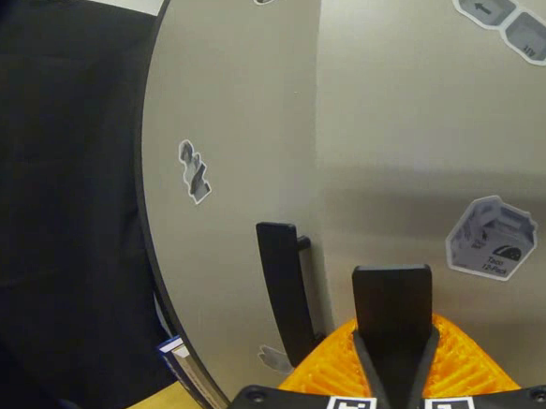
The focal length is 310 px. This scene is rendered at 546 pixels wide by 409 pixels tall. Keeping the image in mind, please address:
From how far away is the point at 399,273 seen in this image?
0.359 ft

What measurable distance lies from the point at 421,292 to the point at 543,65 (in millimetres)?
144

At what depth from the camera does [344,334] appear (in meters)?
0.119

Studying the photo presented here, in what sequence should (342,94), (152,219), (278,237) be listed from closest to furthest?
(342,94) < (278,237) < (152,219)

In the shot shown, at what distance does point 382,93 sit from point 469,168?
0.066m

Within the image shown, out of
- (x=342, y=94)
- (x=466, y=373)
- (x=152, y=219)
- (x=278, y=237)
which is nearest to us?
(x=466, y=373)

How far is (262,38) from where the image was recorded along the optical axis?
8.36 inches

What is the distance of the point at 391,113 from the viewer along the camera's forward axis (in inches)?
5.56

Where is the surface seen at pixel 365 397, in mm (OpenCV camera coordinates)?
(20, 68, 72)

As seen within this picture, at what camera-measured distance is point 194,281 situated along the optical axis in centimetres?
31.1

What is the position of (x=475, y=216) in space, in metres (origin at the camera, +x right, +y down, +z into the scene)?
(0.102, 0.008, 0.127)

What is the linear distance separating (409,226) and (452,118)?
71mm

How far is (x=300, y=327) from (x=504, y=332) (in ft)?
0.459

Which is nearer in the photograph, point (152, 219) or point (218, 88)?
point (218, 88)

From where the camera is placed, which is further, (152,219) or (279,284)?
(152,219)

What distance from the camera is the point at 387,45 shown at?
0.135 m

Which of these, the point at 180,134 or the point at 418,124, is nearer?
the point at 418,124

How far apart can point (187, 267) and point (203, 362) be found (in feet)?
0.609

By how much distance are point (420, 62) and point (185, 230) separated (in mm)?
262

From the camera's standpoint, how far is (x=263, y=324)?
263 millimetres

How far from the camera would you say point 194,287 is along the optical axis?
315 millimetres

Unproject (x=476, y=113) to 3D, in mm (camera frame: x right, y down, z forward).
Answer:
(97, -53, 116)

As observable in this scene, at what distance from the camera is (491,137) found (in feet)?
0.374
